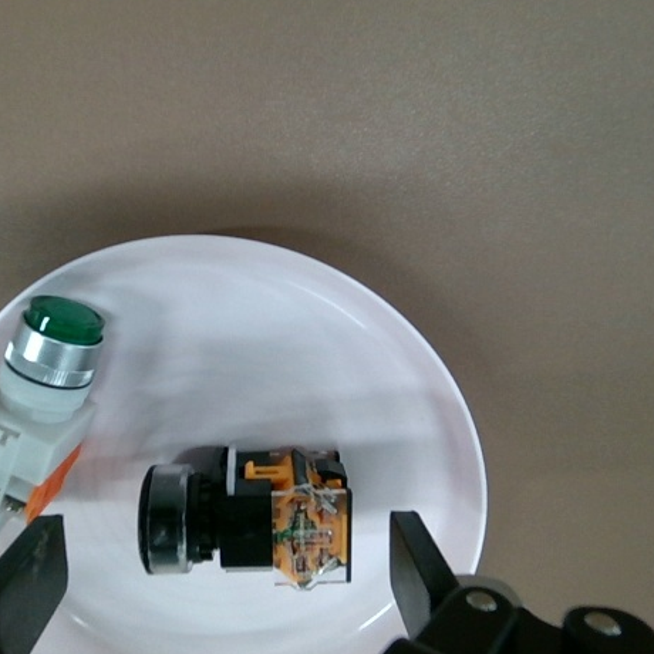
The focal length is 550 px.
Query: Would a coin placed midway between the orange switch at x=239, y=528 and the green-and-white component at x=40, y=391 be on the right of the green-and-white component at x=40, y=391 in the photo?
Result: yes
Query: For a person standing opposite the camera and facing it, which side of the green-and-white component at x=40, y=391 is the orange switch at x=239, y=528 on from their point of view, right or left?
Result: left
